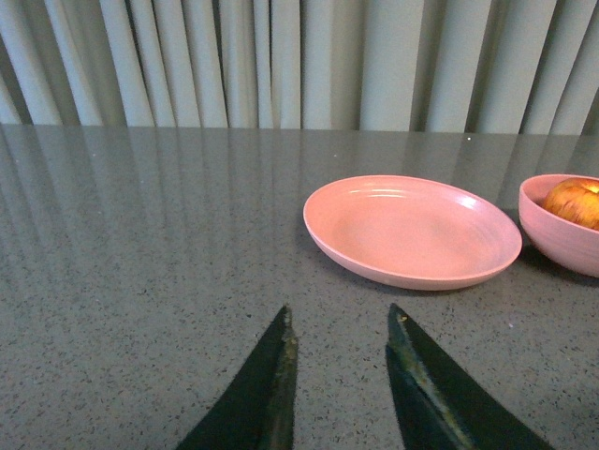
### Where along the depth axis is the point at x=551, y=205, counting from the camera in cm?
The depth is 33.1 centimetres.

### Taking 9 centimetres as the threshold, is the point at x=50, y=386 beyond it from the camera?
Yes

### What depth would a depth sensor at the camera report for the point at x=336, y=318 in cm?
It's roughly 26.5 centimetres from the lens.

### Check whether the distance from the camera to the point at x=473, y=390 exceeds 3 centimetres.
Yes

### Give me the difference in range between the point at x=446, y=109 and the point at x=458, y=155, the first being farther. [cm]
Roughly 9.6 centimetres farther from the camera.

